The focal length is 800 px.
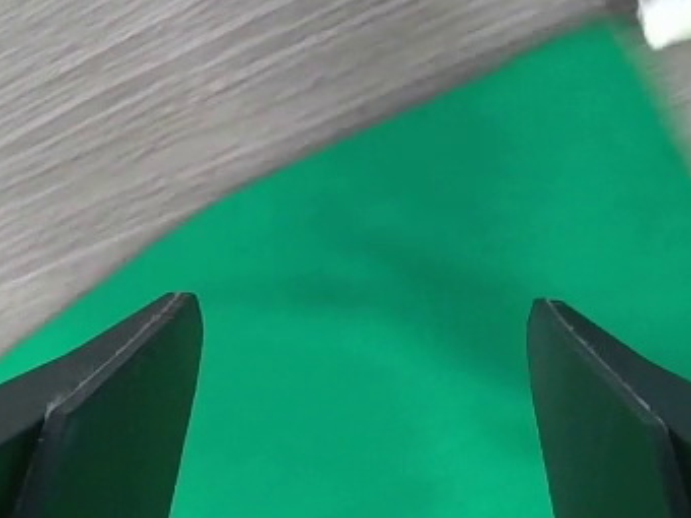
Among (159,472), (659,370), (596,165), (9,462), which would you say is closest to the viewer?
(9,462)

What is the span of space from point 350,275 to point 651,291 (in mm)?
84

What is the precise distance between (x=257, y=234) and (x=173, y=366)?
0.109m

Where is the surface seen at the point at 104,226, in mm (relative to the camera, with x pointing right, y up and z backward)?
(-77, 11, -256)

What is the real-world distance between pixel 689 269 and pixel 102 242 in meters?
0.177

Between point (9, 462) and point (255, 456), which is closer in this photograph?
point (9, 462)

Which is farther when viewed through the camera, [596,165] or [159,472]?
[596,165]

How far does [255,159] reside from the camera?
0.238m

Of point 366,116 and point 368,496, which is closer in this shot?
point 366,116

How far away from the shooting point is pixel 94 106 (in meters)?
0.249

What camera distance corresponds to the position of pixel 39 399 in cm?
9.6

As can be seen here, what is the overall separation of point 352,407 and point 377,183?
0.226 ft

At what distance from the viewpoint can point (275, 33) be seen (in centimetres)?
22.8

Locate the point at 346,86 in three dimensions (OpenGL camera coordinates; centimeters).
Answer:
(0.0, 4.9, -22.6)

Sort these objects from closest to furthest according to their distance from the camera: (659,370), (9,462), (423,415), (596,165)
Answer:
(9,462)
(659,370)
(596,165)
(423,415)

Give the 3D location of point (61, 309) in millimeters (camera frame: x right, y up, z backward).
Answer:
(-94, -17, -267)

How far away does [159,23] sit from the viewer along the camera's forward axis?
238 mm

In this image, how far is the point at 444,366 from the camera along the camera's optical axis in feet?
0.764

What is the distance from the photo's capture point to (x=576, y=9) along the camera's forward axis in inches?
8.06

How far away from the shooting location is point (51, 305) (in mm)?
268

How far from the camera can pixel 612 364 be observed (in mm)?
108

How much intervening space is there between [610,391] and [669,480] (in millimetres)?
20

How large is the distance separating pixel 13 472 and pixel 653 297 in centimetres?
17.7
